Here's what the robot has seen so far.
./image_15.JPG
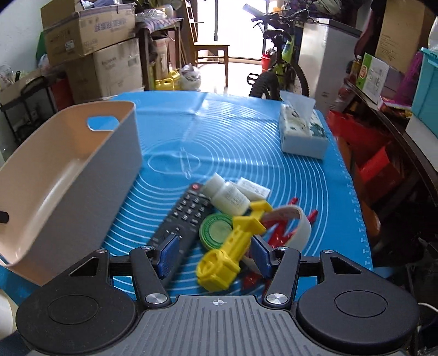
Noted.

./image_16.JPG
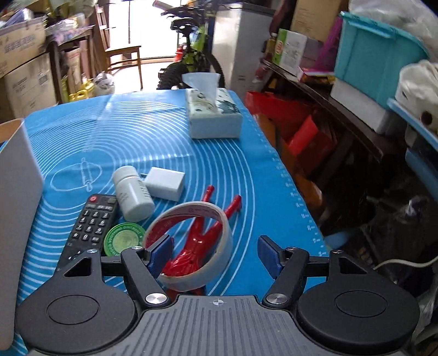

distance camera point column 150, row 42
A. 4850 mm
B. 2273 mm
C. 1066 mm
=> B. 2273 mm
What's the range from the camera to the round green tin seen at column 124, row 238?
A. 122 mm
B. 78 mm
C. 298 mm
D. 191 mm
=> D. 191 mm
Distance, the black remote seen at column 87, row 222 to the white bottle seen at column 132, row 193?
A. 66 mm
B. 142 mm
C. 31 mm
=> A. 66 mm
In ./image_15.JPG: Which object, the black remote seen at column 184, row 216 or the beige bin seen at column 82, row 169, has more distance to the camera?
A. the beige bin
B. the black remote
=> B. the black remote
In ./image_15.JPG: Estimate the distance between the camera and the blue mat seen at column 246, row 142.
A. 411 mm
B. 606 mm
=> A. 411 mm
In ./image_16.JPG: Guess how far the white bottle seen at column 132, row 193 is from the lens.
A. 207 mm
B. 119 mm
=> A. 207 mm
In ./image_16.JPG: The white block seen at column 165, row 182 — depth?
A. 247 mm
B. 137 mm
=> A. 247 mm
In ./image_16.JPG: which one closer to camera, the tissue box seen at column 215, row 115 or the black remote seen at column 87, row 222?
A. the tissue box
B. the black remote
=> B. the black remote
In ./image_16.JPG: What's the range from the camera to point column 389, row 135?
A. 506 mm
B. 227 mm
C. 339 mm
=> A. 506 mm
